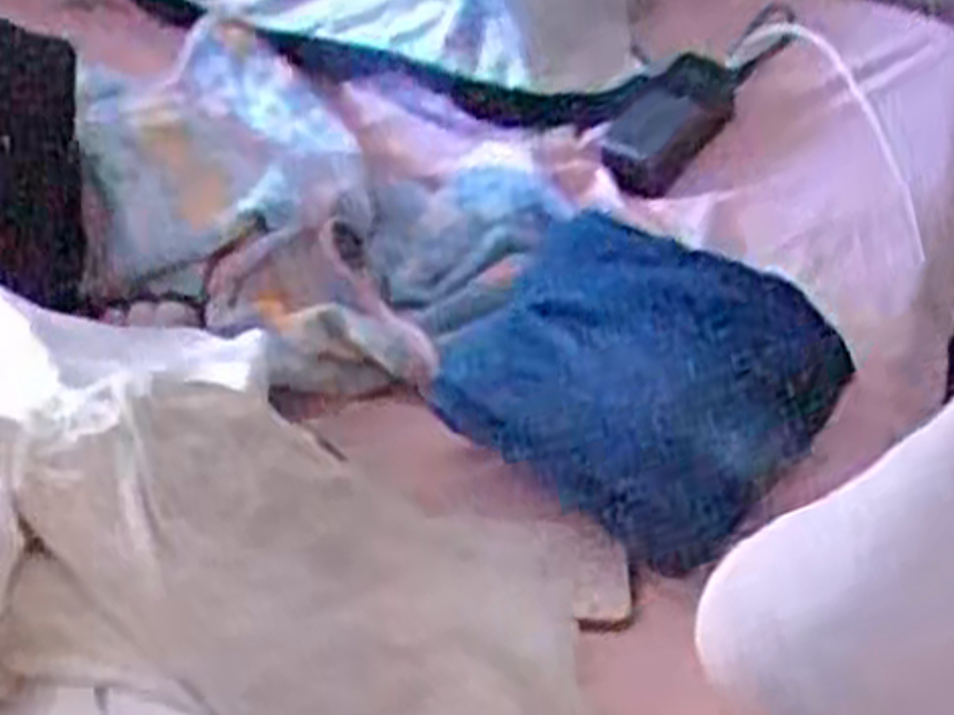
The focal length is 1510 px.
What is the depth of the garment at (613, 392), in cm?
104.6
